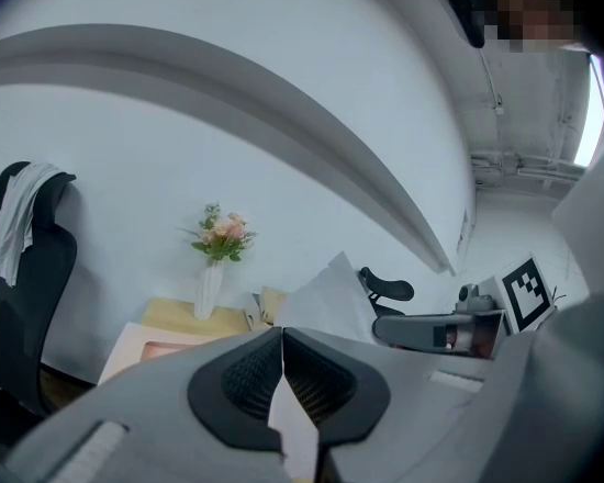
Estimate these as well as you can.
please estimate depth for pixel (402, 141)
In millimeters, please. Just the number. -> 691
Depth reading at pixel (328, 157), in millimeters? Just the number. -> 686
Say which is nearer to the lens: pixel (411, 304) or pixel (165, 250). -> pixel (165, 250)
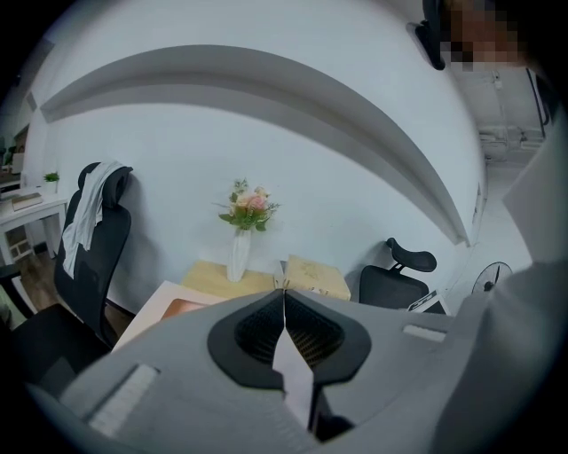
please estimate depth for pixel (319, 267)
In millimeters, please. Just the number. -> 510
Depth reading at pixel (257, 288), in millimeters? Just the number. -> 490
Say which is nearer to the lens: pixel (282, 298) or pixel (211, 267). -> pixel (282, 298)
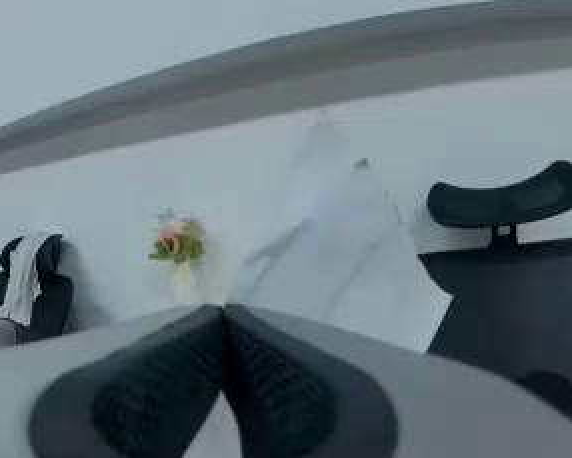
please estimate depth for pixel (333, 91)
In millimeters, please. Just the number. -> 817
Depth reading at pixel (243, 181), in millimeters? Just the number. -> 895
Say which is nearer to the lens: pixel (405, 7) or pixel (39, 127). -> pixel (405, 7)
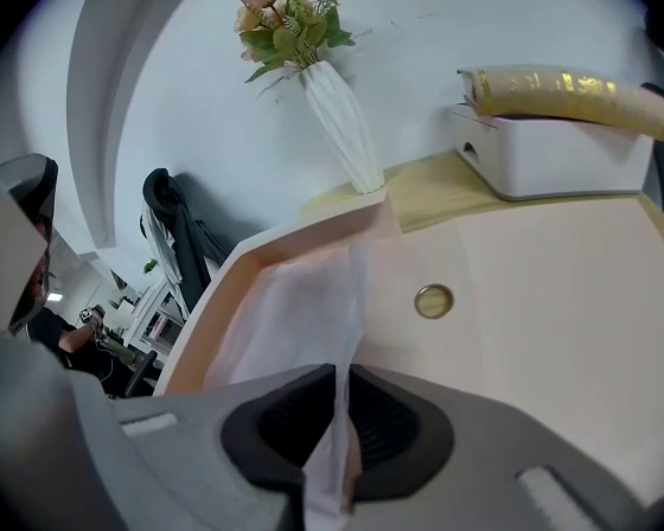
please estimate depth for pixel (483, 244)
In millimeters, please. Just the number. -> 130
Depth reading at pixel (359, 200), in millimeters? Just the number. -> 159
Say which is nearer to the lens: pixel (310, 119) or pixel (216, 166). -> pixel (310, 119)
